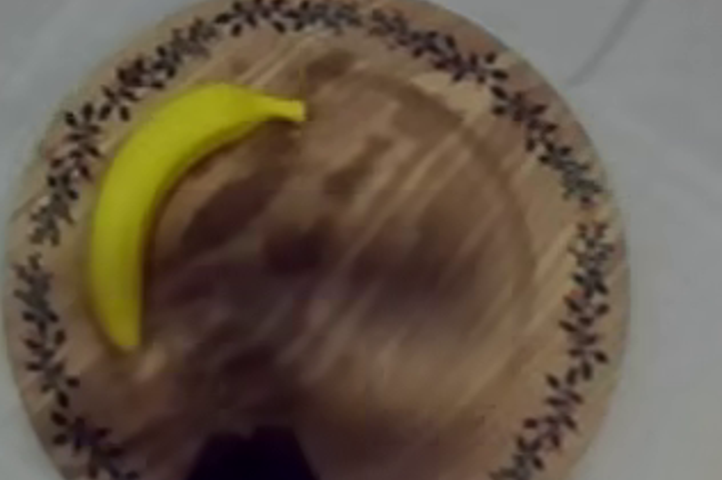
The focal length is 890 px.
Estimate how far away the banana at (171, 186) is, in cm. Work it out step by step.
True size ≈ 12.7 cm
Opposite edges: (90, 298), (244, 88)
Size in the image = sqrt((244 - 90)^2 + (298 - 88)^2) = 260 px
Depth = focal length * true size / size in the image = 890 * 12.7 / 260 = 43.5 cm
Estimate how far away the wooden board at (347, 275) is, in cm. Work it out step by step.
True size ≈ 31.2 cm
Opposite edges: (10, 221), (625, 320)
Size in the image = sqrt((625 - 10)^2 + (320 - 221)^2) = 623 px
Depth = focal length * true size / size in the image = 890 * 31.2 / 623 = 44.6 cm
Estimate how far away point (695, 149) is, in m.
0.440
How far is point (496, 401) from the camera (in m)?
0.412
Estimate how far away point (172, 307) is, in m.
0.436
